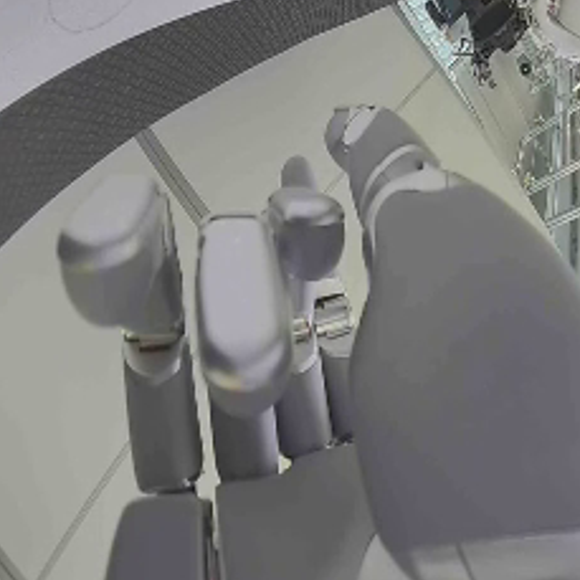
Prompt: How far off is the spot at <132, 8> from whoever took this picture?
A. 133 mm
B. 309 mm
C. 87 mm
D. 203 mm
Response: D

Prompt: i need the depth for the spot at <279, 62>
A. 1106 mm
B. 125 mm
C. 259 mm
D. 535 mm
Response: A

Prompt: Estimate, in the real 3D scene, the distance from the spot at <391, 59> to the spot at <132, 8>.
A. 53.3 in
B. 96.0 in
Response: A

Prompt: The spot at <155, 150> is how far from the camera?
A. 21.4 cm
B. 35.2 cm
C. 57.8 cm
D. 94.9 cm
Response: D

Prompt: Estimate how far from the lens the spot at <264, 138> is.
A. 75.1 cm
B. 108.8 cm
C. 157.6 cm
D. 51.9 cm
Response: B

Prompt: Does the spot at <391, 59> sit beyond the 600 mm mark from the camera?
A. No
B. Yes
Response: B

